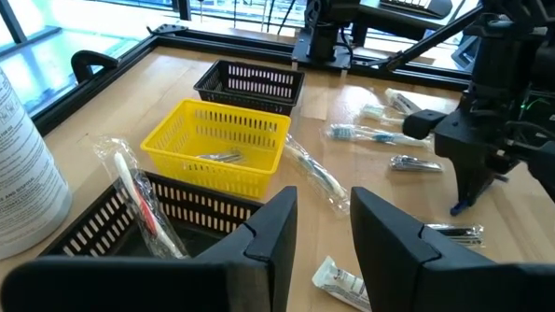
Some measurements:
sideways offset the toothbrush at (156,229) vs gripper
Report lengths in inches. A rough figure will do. 5 in left
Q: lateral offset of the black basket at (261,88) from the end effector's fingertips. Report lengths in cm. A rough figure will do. 7 cm left
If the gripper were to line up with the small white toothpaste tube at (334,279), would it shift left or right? Right
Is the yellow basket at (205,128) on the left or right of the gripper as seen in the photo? Left
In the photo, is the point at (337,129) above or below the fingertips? Above
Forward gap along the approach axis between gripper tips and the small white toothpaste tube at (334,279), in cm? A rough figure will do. 12 cm
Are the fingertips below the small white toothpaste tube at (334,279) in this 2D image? No
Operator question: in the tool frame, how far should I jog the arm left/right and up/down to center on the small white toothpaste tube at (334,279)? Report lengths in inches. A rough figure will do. 1 in right, 6 in down
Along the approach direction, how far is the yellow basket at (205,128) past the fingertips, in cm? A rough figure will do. 31 cm
